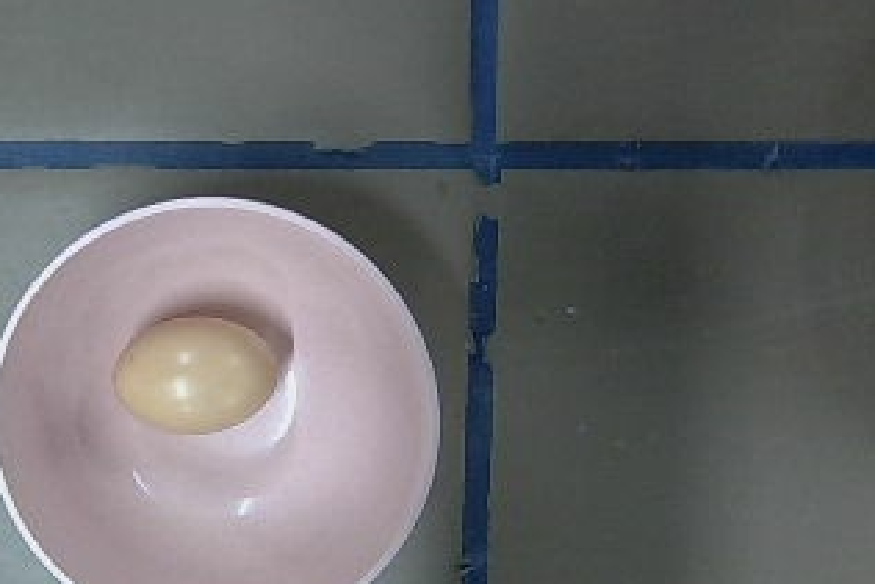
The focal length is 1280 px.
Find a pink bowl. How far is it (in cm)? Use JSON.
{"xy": [239, 532], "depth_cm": 48.1}
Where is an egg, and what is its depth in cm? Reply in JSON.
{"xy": [189, 375], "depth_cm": 45.0}
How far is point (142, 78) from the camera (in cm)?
46.7
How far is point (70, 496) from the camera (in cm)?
45.4
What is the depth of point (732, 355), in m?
0.49
